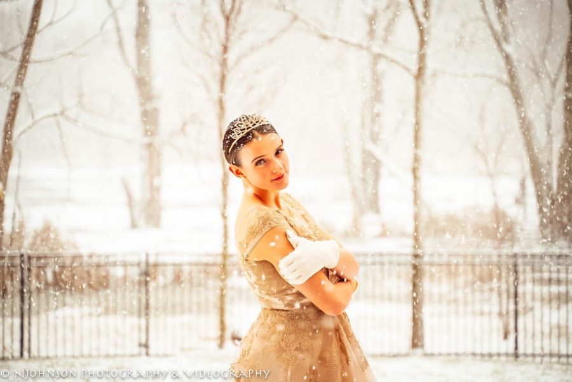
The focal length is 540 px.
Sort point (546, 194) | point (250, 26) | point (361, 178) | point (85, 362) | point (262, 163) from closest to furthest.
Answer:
1. point (262, 163)
2. point (85, 362)
3. point (250, 26)
4. point (546, 194)
5. point (361, 178)

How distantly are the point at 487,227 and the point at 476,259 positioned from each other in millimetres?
641

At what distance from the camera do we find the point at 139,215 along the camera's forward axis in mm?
10953

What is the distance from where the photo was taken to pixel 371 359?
230 inches

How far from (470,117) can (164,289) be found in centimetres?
669

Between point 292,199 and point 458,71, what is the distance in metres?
6.44

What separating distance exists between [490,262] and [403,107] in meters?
6.13

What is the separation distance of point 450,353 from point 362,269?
186 inches

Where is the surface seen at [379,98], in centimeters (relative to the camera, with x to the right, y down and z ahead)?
(201, -198, 1168)

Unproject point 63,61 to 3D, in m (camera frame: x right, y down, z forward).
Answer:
(-4.04, -2.34, 9.88)

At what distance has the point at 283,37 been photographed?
36.0 ft

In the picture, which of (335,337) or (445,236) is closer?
(335,337)

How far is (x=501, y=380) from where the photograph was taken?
5254 millimetres

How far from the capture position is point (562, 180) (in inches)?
352

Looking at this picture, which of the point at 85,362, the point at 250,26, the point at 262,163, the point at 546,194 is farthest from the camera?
the point at 546,194

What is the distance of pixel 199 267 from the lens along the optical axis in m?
8.24

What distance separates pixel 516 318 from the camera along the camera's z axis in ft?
19.5

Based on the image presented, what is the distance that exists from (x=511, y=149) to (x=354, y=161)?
346 centimetres

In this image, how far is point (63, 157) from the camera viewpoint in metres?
11.4

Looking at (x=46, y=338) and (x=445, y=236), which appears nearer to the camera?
(x=46, y=338)

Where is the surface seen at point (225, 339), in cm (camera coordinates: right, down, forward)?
(-73, 178, 650)

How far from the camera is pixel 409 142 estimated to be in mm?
12422

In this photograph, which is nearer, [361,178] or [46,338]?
[46,338]
